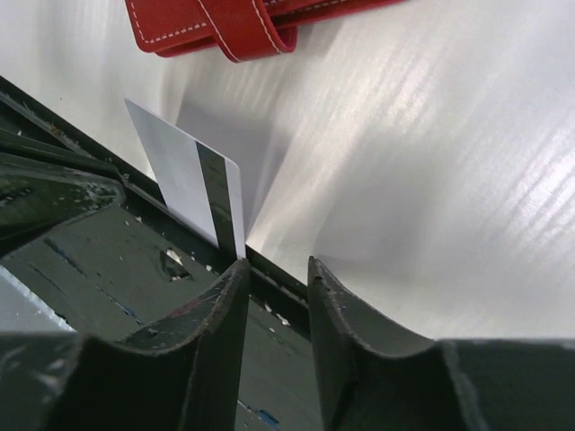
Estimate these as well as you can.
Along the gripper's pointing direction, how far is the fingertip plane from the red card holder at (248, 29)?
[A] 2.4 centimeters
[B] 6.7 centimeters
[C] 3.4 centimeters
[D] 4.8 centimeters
C
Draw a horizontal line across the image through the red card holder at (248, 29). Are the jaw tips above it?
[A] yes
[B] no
B
